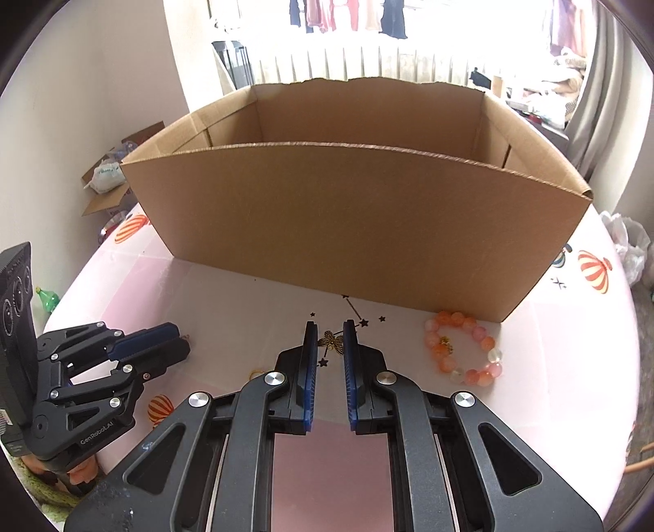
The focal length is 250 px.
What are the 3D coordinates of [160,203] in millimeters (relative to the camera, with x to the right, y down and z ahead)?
(-129, -48, 150)

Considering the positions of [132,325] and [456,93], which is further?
[456,93]

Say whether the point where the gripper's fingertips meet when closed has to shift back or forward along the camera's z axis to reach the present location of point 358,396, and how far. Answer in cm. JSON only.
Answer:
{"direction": "back", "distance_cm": 5.6}

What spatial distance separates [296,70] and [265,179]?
222.2cm

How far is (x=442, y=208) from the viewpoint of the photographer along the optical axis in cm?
9.4

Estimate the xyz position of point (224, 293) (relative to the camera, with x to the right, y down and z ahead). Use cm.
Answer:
(-8.7, 1.9, 18.5)

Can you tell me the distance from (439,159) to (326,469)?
0.507 feet

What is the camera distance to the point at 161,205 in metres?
0.151

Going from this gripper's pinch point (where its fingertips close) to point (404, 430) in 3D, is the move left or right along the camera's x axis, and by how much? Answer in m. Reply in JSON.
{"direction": "right", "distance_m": 0.018}

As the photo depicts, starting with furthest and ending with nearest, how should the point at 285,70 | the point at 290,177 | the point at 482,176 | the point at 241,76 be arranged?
1. the point at 285,70
2. the point at 241,76
3. the point at 290,177
4. the point at 482,176

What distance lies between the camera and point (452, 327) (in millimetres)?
151

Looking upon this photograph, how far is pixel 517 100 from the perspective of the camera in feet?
2.521

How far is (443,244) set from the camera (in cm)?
11.0

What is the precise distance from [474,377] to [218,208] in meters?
0.184

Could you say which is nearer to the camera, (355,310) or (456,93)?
(355,310)

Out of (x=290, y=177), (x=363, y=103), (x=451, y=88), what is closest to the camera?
(x=290, y=177)

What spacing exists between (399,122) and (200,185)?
0.758ft

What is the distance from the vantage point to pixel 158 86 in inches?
24.70

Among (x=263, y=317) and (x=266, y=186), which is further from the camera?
(x=263, y=317)

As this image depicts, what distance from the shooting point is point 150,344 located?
0.453 ft

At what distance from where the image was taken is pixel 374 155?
84mm

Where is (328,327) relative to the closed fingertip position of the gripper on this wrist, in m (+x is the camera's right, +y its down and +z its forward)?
(-0.005, 0.002, 0.032)

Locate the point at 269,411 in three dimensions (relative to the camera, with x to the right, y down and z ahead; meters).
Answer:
(-0.020, 0.043, 0.066)

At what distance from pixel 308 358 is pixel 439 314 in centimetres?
10.0

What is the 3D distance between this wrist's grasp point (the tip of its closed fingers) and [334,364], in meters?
0.026

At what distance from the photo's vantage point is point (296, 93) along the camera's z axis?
0.825 feet

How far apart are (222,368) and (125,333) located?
0.118 m
